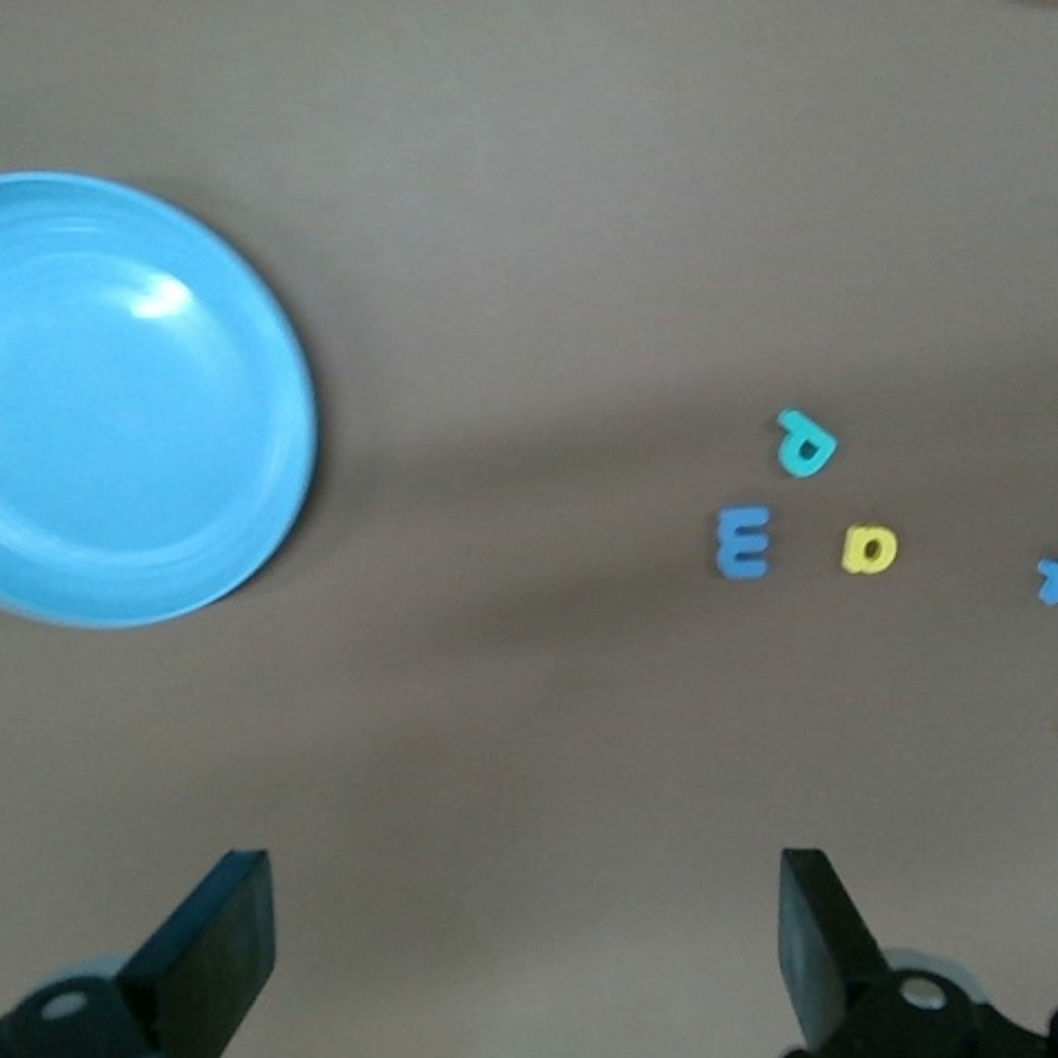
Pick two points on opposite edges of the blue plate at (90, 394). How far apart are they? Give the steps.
Physical size ≈ 19.7 cm
Opposite edges: (90, 178), (90, 625)
Apparent size = 625 − 178 = 447 px
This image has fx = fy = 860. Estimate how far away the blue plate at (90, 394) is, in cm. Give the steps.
Depth = focal length × physical size / apparent size = 860 × 19.7 / 447 = 37.9 cm
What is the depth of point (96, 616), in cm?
40.2
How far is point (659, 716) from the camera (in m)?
0.464
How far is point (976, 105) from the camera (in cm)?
39.4
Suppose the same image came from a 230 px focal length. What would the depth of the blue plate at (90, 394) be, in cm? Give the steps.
Depth = focal length × physical size / apparent size = 230 × 19.7 / 447 = 10.1 cm
